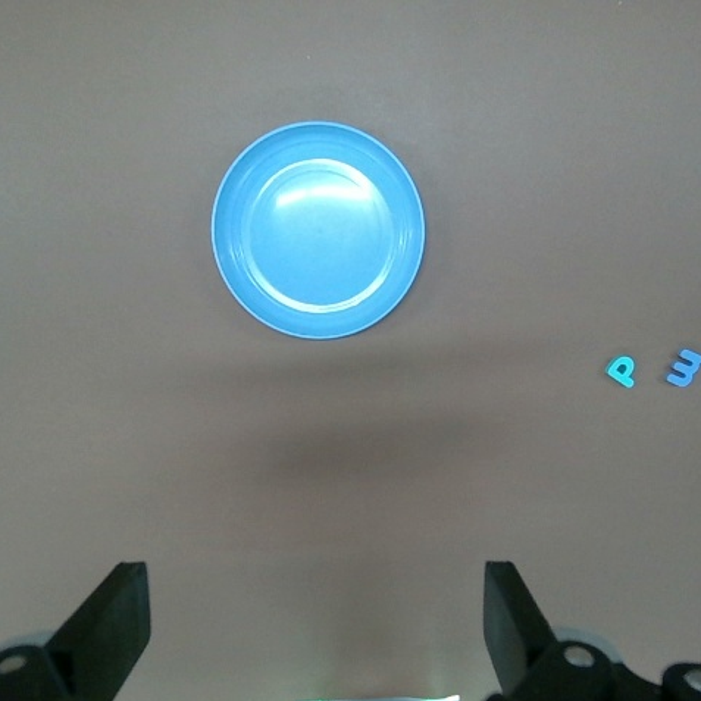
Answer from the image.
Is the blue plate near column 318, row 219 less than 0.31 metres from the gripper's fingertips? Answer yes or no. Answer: No.
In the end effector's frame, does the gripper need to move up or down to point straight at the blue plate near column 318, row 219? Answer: Up.
